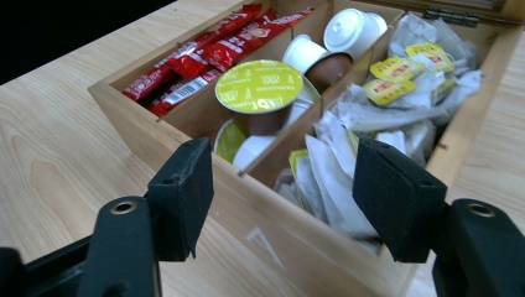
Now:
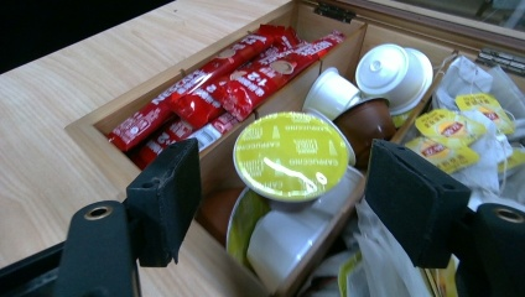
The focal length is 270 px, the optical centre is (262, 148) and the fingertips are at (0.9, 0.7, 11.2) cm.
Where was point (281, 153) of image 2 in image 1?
[251, 85]
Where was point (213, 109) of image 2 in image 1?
[202, 66]
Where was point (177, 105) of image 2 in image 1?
[174, 66]
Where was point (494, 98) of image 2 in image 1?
[439, 46]
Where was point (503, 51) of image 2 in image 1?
[445, 7]
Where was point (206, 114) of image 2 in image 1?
[196, 69]
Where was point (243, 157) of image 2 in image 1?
[222, 90]
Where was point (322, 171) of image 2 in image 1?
[281, 93]
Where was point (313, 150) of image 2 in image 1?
[276, 81]
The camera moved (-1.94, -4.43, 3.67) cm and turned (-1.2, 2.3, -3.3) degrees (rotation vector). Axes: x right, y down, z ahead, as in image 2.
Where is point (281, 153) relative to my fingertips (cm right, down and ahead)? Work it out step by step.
Match in image 1: (251, 85)
Lens distortion: small
Corrected for the turn = (251, 85) rotated by (1.2, -2.3, 3.3) degrees = (244, 78)
Shift in y = 78 - 153 = -75 px
Pixels from centre = 78 - 148 = -70 px
Depth = (focal length · move down - pixels from centre · move ahead) / shift = (270 · (-4.43) - (-70) · 3.67) / (-75) = (-1196.1 - (-256.9)) / (-75) = -939.2 / (-75) = 12.5 cm
Right of the camera = (x - centre x) · depth / focal length = (281 - 262) · 12.5 / 270 = 0.9 cm
Down from the camera = (y - centre y) · depth / focal length = (153 - 148) · 12.5 / 270 = 0.2 cm
From the fingertips = (right, down, depth) - fingertips = (0.9, 0.2, 12.5) - (0.9, 0.7, 11.2) = (0.0, -0.5, 1.3) cm
Would closing now pinch that exact spot? maybe
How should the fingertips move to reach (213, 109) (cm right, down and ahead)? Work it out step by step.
Match in image 1: (202, 66)
Lens distortion: small
Corrected for the turn = (202, 66) rotated by (1.2, -2.3, 3.3) degrees = (195, 55)
Shift in y = 55 - 109 = -54 px
Pixels from centre = 55 - 148 = -93 px
Depth = (focal length · move down - pixels from centre · move ahead) / shift = (270 · (-4.43) - (-93) · 3.67) / (-54) = (-1196.1 - (-341.31)) / (-54) = -854.79 / (-54) = 15.8 cm
Right of the camera = (x - centre x) · depth / focal length = (213 - 262) · 15.8 / 270 = -2.9 cm
Down from the camera = (y - centre y) · depth / focal length = (109 - 148) · 15.8 / 270 = -2.3 cm
From the fingertips = (right, down, depth) - fingertips = (-2.9, -2.3, 15.8) - (0.9, 0.7, 11.2) = (-3.8, -3.0, 4.6) cm
Would closing now pinch that exact spot? no
